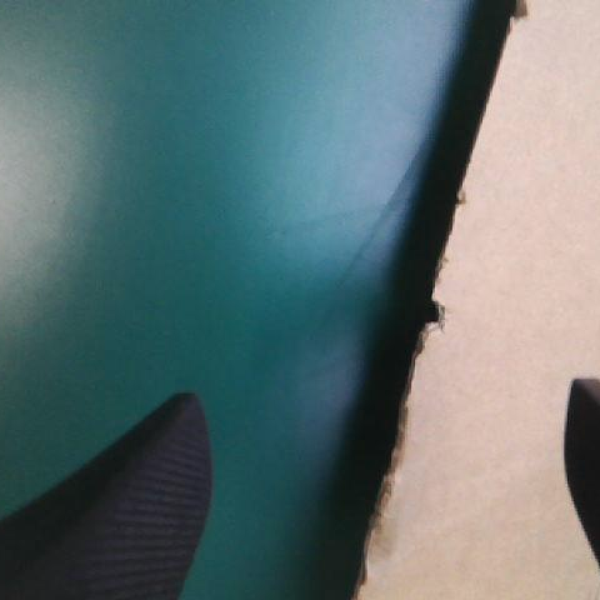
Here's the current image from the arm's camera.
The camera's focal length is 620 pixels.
> Do I correct left or right to get aligned with the box seen at column 586, row 225?
For the box seen at column 586, row 225, it's right.
> how much further does the gripper need to advance to be level with the box seen at column 586, row 225
[m] No need to be exact.
Close to 0.09 metres.
> To point my fingers straight at the box seen at column 586, row 225, up or down in my image?
Go up to aim at the box seen at column 586, row 225.
